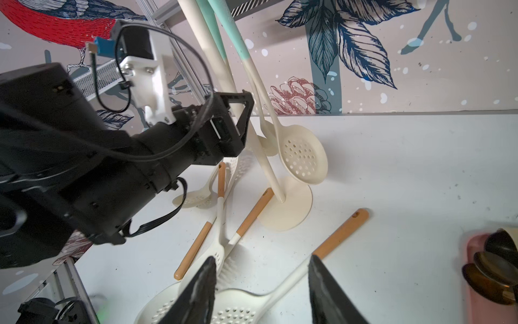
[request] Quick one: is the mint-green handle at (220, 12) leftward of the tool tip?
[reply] yes
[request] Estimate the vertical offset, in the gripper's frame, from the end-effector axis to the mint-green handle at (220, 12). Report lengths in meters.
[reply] up: 0.137 m
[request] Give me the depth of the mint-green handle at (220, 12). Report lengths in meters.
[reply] 0.212 m
